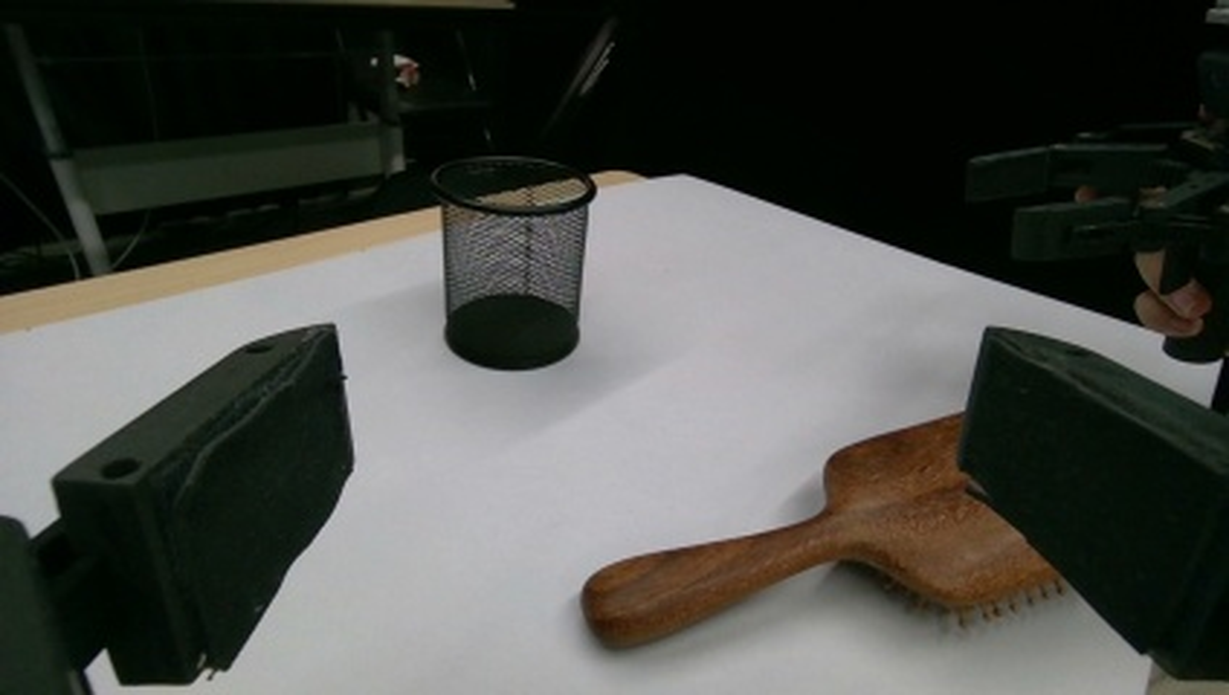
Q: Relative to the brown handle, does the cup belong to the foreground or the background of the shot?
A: The background.
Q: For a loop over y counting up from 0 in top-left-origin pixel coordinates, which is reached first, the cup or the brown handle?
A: The cup.
